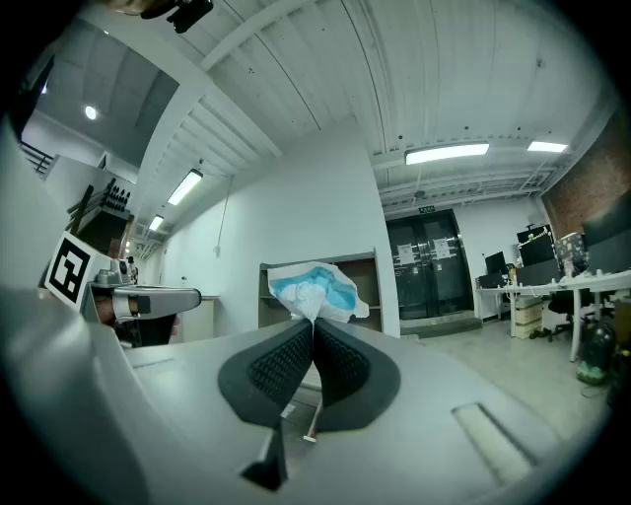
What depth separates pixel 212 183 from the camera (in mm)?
2224

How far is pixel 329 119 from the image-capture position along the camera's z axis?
1388 mm

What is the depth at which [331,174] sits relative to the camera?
1.223m

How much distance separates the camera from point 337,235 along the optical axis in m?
1.063

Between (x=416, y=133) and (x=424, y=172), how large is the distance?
0.812 m

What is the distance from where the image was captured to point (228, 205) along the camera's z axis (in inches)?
74.37

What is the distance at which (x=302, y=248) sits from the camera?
117.0 cm

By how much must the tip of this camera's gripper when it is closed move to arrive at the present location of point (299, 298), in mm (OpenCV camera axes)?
(-6, -17, 1)

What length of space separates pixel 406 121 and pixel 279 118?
4.965ft

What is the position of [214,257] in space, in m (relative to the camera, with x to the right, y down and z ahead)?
(-1.339, 0.111, 1.735)

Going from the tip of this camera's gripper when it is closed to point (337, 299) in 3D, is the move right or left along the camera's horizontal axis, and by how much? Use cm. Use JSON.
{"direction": "right", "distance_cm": 2.3}

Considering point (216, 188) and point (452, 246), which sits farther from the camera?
point (452, 246)

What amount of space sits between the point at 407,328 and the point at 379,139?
11.645 ft

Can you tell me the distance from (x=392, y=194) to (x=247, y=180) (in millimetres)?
2477

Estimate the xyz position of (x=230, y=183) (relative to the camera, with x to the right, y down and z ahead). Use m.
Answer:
(-1.361, -1.037, 2.054)

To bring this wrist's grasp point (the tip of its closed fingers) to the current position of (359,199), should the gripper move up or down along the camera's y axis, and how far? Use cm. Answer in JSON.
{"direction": "up", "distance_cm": 42.5}

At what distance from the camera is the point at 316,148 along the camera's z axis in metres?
1.395

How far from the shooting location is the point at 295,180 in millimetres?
1401

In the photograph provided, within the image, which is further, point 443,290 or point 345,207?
point 443,290

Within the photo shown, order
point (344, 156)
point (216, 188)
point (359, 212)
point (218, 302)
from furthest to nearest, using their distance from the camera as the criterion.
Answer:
point (216, 188), point (218, 302), point (344, 156), point (359, 212)

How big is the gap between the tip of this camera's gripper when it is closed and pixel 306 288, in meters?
0.024

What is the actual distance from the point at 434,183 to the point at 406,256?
1704mm

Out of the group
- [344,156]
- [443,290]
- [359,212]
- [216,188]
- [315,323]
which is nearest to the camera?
[315,323]

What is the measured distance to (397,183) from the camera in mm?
2386

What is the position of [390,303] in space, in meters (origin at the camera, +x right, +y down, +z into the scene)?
(0.444, 0.321, 0.805)

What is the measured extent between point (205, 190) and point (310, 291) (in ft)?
10.871

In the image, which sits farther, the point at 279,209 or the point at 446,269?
the point at 446,269
